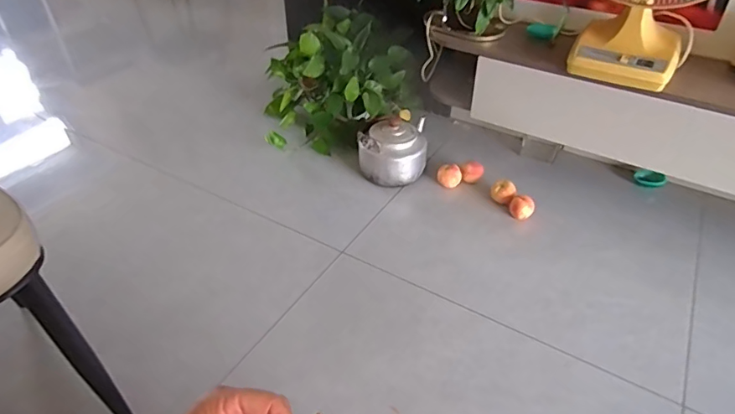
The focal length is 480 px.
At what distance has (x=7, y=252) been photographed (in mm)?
611

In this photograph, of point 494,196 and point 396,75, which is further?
point 396,75

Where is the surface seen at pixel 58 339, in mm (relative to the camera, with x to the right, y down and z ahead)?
(-466, 200, 759)

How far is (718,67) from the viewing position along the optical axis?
1164mm

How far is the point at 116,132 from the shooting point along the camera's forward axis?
1.921 m

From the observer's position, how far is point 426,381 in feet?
3.131

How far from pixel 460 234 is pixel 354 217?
286 millimetres

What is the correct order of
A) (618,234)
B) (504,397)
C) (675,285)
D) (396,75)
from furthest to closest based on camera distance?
(396,75), (618,234), (675,285), (504,397)

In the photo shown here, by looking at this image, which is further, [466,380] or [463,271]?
[463,271]

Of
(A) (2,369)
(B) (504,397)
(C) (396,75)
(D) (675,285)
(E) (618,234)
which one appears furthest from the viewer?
(C) (396,75)

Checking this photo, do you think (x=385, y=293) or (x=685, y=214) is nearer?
(x=385, y=293)

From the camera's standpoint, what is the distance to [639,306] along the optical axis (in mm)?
1091

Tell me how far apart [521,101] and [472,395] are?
0.793 m

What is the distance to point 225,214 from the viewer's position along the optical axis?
1228mm

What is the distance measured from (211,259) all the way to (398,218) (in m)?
0.485

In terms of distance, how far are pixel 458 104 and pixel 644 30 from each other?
0.508 meters

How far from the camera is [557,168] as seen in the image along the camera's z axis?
148.0 cm

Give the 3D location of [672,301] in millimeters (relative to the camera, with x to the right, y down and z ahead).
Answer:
(708, 218, 1091)

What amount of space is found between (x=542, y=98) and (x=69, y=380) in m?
1.306

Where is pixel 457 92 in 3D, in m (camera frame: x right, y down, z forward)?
(0.268, -0.340, 1.412)

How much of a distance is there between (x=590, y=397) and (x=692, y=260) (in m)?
0.538

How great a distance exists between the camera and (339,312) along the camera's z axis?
1015 mm

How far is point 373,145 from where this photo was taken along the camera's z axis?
134.8cm
